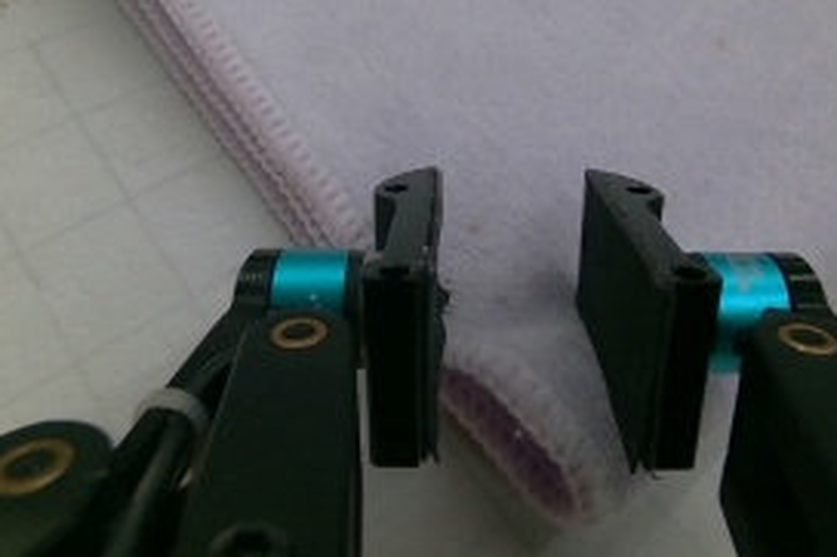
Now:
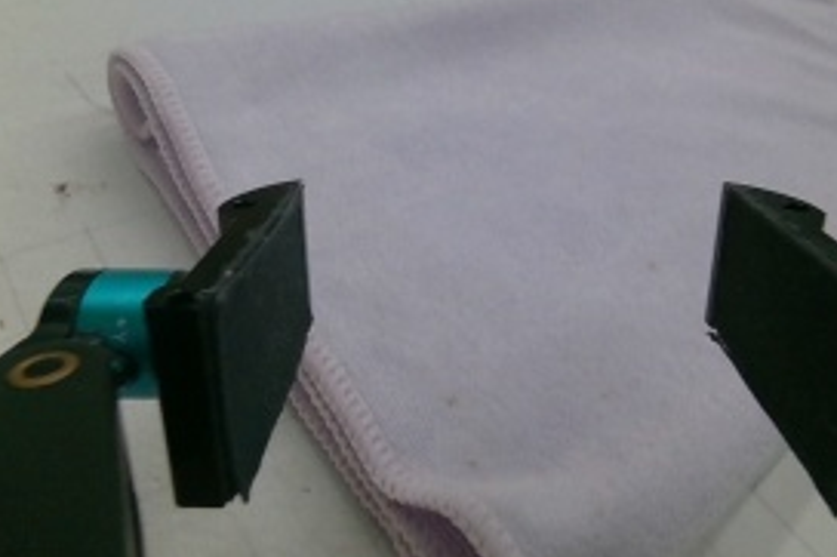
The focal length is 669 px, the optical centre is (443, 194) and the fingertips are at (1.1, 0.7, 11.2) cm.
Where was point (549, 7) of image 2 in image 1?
out of view
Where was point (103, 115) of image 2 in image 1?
out of view
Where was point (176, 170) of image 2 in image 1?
out of view
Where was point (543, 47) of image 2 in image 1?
out of view
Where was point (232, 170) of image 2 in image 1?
out of view
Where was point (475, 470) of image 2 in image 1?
[505, 308]
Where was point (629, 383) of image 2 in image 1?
[696, 186]
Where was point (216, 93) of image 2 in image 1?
out of view
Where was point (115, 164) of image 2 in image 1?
out of view
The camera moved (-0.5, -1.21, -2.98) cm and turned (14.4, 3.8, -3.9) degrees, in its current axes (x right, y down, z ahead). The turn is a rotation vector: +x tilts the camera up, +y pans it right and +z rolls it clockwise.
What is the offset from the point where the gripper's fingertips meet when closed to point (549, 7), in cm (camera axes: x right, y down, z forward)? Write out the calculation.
In image 1: out of view, so can't triangulate
Estimated depth ≈ 29.1 cm
Right of the camera = (x - centre x) × depth / focal length = (549 - 443) × 29.1 / 669 = 4.6 cm
Down from the camera = (y - centre y) × depth / focal length = (7 - 194) × 29.1 / 669 = -8.1 cm
From the fingertips = (right, down, depth) - fingertips = (4.6, -8.1, 29.1) - (1.1, 0.7, 11.2) = (3.5, -8.8, 17.9) cm
Between the fingers? no
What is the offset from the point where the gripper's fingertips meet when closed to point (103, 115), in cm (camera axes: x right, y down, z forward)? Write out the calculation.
In image 1: out of view, so can't triangulate
Estimated depth ≈ 19.9 cm
Right of the camera = (x - centre x) × depth / focal length = (103 - 443) × 19.9 / 669 = -10.1 cm
Down from the camera = (y - centre y) × depth / focal length = (115 - 194) × 19.9 / 669 = -2.3 cm
From the fingertips = (right, down, depth) - fingertips = (-10.1, -2.3, 19.9) - (1.1, 0.7, 11.2) = (-11.2, -3.0, 8.7) cm
Between the fingers? no
